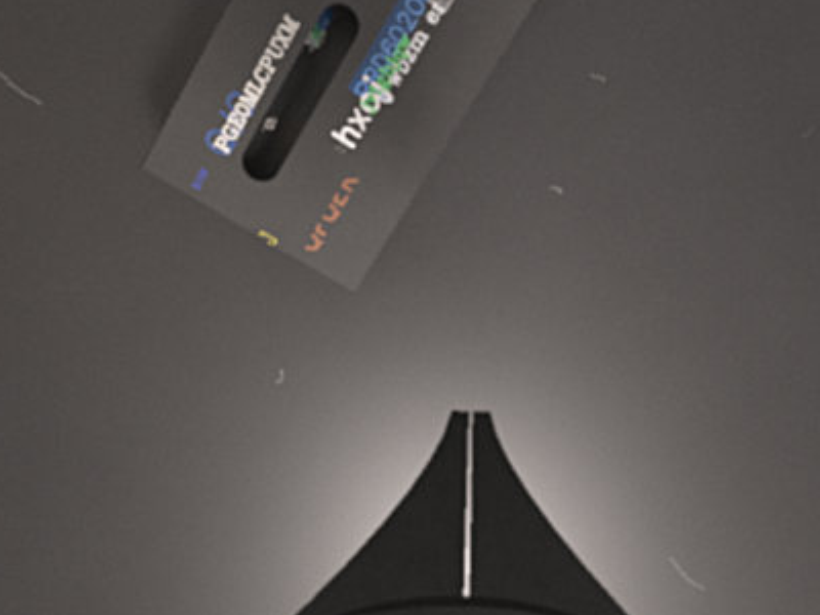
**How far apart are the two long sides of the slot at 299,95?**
~1.1 cm

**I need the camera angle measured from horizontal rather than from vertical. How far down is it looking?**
~76 deg

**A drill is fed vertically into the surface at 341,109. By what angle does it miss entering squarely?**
~0 deg

